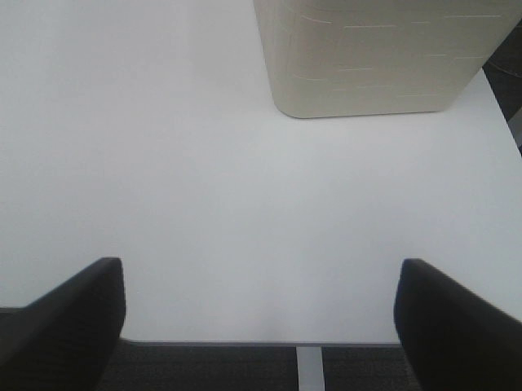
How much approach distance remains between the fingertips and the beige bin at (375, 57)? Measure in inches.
11.1
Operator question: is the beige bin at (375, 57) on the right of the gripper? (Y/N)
Y
